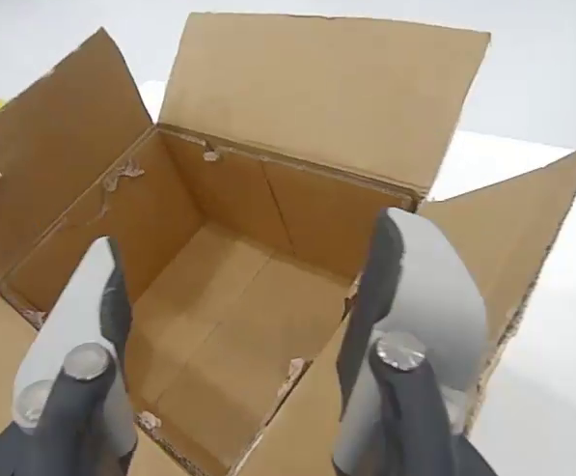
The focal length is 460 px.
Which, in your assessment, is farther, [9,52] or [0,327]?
[9,52]

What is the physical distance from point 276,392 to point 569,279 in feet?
0.953

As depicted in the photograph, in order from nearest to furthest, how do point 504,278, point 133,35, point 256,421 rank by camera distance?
point 504,278, point 256,421, point 133,35

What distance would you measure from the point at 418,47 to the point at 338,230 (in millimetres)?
164

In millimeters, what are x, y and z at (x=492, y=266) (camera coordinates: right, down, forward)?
(93, 14, 218)

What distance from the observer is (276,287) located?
0.508 m

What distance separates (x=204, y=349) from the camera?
0.482 metres

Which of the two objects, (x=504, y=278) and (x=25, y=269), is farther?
(x=25, y=269)

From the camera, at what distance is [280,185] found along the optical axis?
42.9cm

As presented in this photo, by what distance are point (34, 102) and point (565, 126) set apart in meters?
1.408

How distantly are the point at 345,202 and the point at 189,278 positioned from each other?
24.5cm

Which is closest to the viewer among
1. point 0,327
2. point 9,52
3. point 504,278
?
point 504,278

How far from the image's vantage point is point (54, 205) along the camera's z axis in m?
0.434

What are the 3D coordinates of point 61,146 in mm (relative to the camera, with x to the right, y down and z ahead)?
(-217, -86, 423)

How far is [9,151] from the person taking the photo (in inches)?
15.37

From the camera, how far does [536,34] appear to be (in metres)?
1.633

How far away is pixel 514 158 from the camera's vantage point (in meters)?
0.538

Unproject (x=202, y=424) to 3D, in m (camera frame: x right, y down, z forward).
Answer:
(-0.084, 0.179, 0.430)

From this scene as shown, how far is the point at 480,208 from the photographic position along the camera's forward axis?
0.879 feet

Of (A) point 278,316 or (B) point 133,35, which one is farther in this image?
(B) point 133,35

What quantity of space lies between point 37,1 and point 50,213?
12.301ft

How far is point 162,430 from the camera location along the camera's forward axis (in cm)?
43.5

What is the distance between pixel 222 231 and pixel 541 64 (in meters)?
1.418
